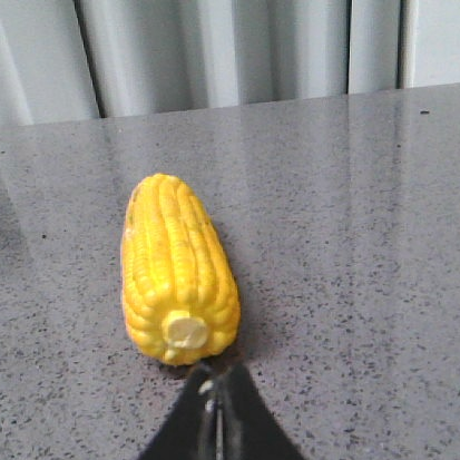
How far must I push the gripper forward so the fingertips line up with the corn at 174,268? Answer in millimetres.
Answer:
109 millimetres.
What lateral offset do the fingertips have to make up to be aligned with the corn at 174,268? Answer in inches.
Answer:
Left by 0.7 inches.
